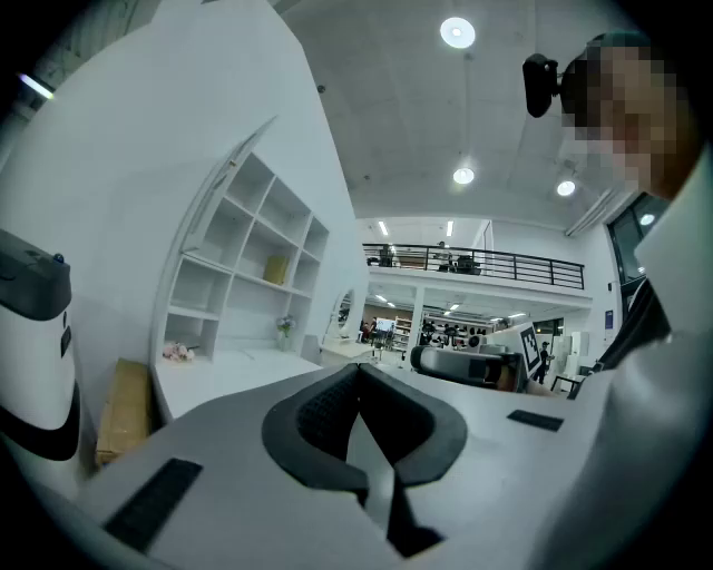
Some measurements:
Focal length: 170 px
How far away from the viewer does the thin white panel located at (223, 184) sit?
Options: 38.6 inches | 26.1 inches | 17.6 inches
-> 17.6 inches
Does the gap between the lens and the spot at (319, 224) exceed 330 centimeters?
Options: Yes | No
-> No
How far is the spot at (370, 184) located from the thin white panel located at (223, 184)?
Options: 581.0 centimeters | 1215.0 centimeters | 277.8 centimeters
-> 581.0 centimeters
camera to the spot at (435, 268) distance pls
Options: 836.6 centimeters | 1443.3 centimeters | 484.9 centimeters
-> 484.9 centimeters
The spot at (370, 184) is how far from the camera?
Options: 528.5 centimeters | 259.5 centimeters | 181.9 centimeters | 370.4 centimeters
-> 528.5 centimeters
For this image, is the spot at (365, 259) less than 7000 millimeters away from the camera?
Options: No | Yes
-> Yes
